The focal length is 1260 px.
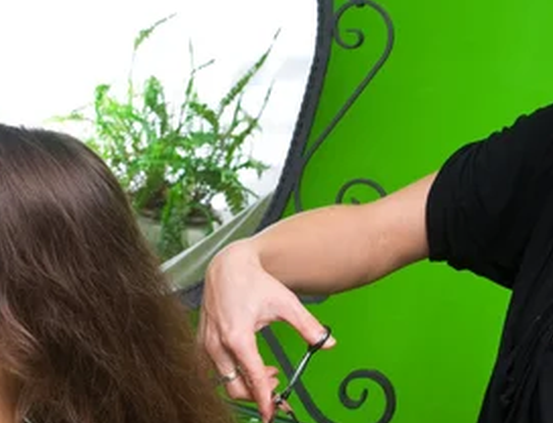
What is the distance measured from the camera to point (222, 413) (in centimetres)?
131

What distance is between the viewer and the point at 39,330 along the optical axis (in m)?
1.17

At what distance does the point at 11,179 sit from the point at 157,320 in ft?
0.66

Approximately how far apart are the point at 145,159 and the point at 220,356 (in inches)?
30.7

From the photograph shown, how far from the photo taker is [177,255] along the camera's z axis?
2074mm

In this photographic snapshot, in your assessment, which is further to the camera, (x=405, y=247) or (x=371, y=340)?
(x=371, y=340)

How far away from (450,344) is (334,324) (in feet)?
0.69

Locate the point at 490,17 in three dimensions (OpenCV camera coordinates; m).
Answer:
(0.36, -0.33, 2.15)

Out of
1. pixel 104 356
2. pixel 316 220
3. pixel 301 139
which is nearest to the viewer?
pixel 104 356

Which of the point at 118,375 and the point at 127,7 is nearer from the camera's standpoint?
the point at 118,375

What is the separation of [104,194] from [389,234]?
434 mm

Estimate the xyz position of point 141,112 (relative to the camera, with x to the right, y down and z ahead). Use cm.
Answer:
(-22, -16, 211)

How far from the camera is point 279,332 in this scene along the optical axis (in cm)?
225

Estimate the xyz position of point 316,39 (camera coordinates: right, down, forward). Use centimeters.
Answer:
(6, -28, 208)

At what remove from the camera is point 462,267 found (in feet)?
5.01

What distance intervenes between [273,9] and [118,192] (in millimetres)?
942

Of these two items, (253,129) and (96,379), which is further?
(253,129)

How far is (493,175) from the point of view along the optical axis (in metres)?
1.46

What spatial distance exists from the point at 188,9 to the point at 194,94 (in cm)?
14

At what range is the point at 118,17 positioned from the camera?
2.13 m

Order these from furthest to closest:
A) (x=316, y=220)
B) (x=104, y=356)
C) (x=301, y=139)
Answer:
(x=301, y=139), (x=316, y=220), (x=104, y=356)

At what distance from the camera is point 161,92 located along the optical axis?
2.11m

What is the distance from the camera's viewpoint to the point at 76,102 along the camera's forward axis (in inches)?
84.2
